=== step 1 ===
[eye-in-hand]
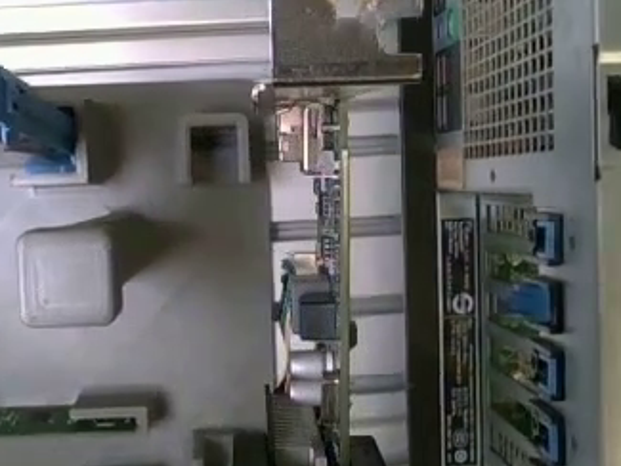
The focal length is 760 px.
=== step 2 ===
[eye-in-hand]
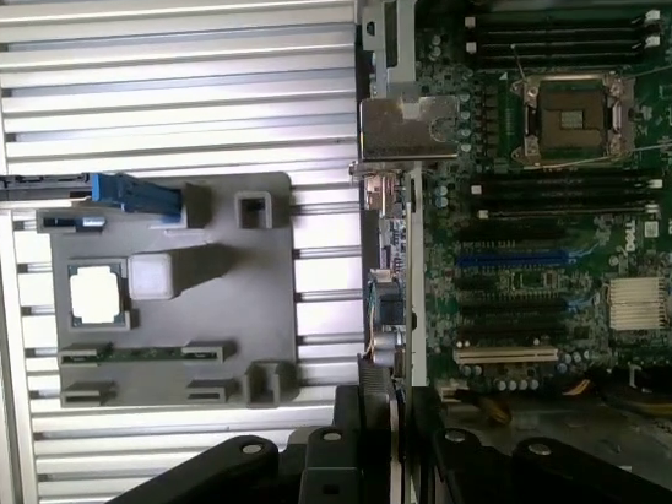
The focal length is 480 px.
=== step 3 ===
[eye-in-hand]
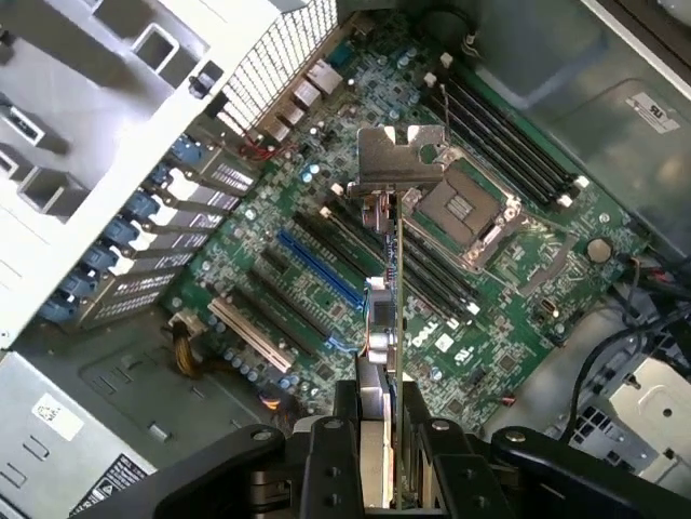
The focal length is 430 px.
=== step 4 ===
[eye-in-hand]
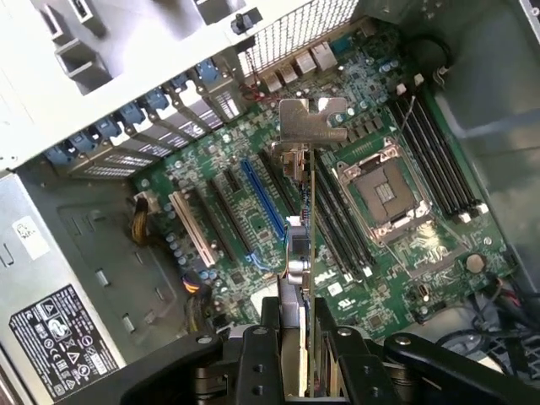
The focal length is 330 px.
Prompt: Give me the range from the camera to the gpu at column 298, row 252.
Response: 14.1 cm

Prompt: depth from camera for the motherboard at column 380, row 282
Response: 35.6 cm

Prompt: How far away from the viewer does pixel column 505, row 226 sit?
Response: 33.9 cm

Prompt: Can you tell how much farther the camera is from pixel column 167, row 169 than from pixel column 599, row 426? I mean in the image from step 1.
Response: 14.5 cm

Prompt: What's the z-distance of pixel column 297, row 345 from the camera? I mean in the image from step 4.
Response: 12.3 cm

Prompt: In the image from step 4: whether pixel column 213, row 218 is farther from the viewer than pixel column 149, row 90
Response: yes

